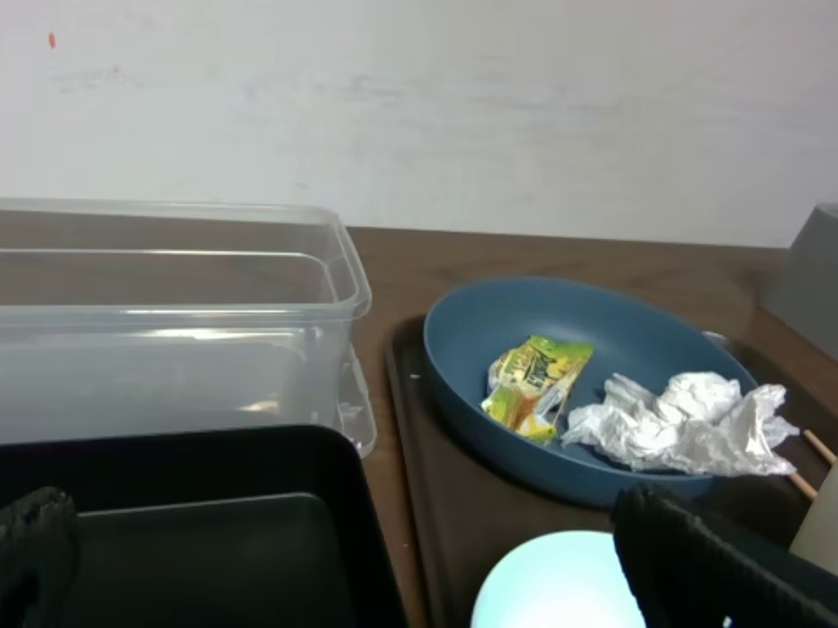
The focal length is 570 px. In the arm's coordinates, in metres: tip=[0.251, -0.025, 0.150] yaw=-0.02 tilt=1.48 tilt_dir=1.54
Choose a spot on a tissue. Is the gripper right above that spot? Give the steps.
Tissue: at (697, 430)
Spot straight below the gripper: below the image
Error right in the image: about 0.198 m
Error up in the image: about 0.156 m
Image right, in the arm's axes = (cos(yaw), sin(yaw)) = (cos(-0.02), sin(-0.02)) = (1.000, -0.020)
Image up, in the arm's axes = (-sin(yaw), cos(yaw)) = (0.020, 1.000)
Move = error right * image right + error up * image up = 0.198 * (1.000, -0.020) + 0.156 * (0.020, 1.000) = (0.201, 0.152) m
Target = tip + move = (0.251, -0.025) + (0.201, 0.152) = (0.452, 0.127) m
Length of the move = sqrt(0.201^2 + 0.152^2) = 0.252 m
Lined up (within 0.02 m)? 0.252 >= 0.02, so no
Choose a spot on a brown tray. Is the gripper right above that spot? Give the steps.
Brown tray: at (480, 513)
Spot straight below the gripper: below the image
Error right in the image: about 0.092 m
Error up in the image: about 0.139 m
Image right, in the arm's axes = (cos(yaw), sin(yaw)) = (cos(-0.02), sin(-0.02)) = (1.000, -0.020)
Image up, in the arm's axes = (-sin(yaw), cos(yaw)) = (0.020, 1.000)
Move = error right * image right + error up * image up = 0.092 * (1.000, -0.020) + 0.139 * (0.020, 1.000) = (0.095, 0.137) m
Target = tip + move = (0.251, -0.025) + (0.095, 0.137) = (0.346, 0.112) m
Length of the move = sqrt(0.095^2 + 0.137^2) = 0.167 m
Lined up (within 0.02 m)? 0.167 >= 0.02, so no
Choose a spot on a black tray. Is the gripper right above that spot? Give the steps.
Black tray: at (231, 534)
Spot straight below the gripper: below the image
Error right in the image: about -0.036 m
Error up in the image: about 0.117 m
Image right, in the arm's axes = (cos(yaw), sin(yaw)) = (cos(-0.02), sin(-0.02)) = (1.000, -0.020)
Image up, in the arm's axes = (-sin(yaw), cos(yaw)) = (0.020, 1.000)
Move = error right * image right + error up * image up = -0.036 * (1.000, -0.020) + 0.117 * (0.020, 1.000) = (-0.034, 0.118) m
Target = tip + move = (0.251, -0.025) + (-0.034, 0.118) = (0.217, 0.093) m
Length of the move = sqrt((-0.034)^2 + 0.118^2) = 0.123 m
Lined up (within 0.02 m)? 0.123 >= 0.02, so no
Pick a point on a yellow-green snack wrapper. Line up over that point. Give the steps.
Yellow-green snack wrapper: at (545, 363)
Spot straight below the gripper: below the image
Error right in the image: about 0.158 m
Error up in the image: about 0.256 m
Image right, in the arm's axes = (cos(yaw), sin(yaw)) = (cos(-0.02), sin(-0.02)) = (1.000, -0.020)
Image up, in the arm's axes = (-sin(yaw), cos(yaw)) = (0.020, 1.000)
Move = error right * image right + error up * image up = 0.158 * (1.000, -0.020) + 0.256 * (0.020, 1.000) = (0.163, 0.253) m
Target = tip + move = (0.251, -0.025) + (0.163, 0.253) = (0.414, 0.228) m
Length of the move = sqrt(0.163^2 + 0.253^2) = 0.301 m
Lined up already (within 0.02 m)? 0.301 >= 0.02, so no
